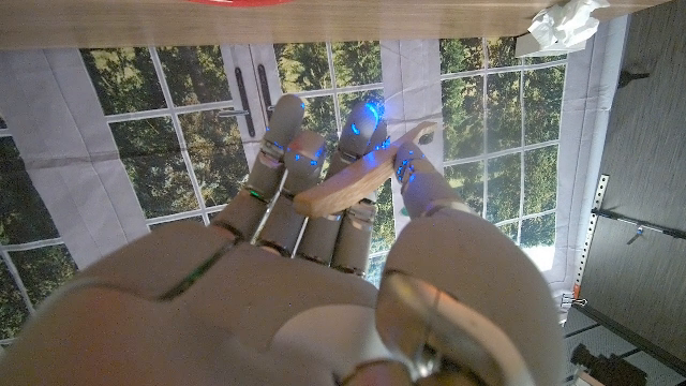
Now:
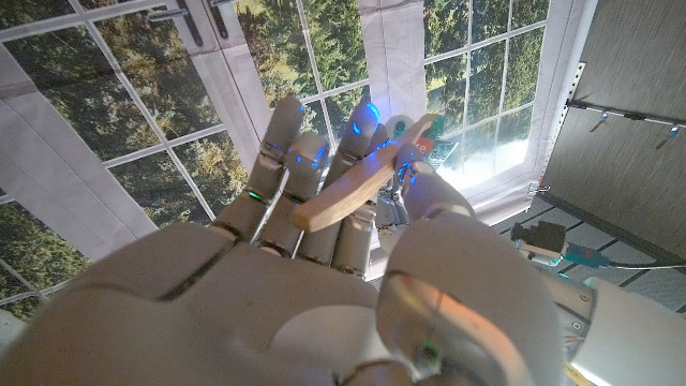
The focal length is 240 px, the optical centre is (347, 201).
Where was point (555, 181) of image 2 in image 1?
[595, 294]
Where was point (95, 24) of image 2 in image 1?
[178, 116]
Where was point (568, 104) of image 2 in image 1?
[597, 212]
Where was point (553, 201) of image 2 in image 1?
[596, 316]
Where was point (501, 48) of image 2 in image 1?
[516, 159]
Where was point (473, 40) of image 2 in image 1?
[488, 150]
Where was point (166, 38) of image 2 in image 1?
[228, 129]
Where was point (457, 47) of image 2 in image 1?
[474, 155]
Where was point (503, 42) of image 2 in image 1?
[518, 154]
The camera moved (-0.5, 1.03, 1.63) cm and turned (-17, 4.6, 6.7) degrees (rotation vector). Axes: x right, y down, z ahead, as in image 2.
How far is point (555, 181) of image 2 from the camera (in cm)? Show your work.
Match in image 1: (595, 294)
Lens distortion: small, but non-square pixels can throw off triangulation
Depth ≈ 184.4 cm
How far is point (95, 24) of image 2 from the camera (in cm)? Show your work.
Match in image 1: (178, 116)
Lens distortion: small, but non-square pixels can throw off triangulation
Depth ≈ 37.5 cm
